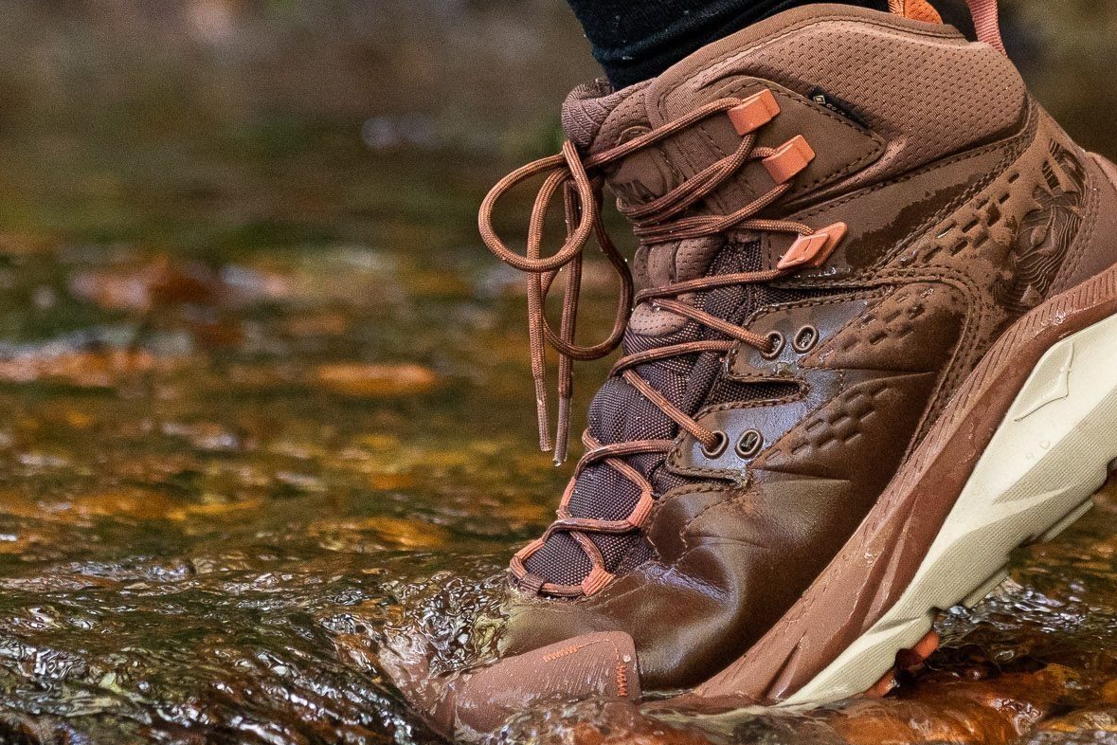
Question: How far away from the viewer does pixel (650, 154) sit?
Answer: 1.142 m.

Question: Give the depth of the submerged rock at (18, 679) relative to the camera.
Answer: About 1.079 m from the camera.

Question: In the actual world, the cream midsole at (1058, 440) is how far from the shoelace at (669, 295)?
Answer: Straight line: 0.126 m.

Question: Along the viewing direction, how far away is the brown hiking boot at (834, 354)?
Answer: 1.143 m or so.

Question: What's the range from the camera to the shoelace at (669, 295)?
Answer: I'd estimate 1.159 m.

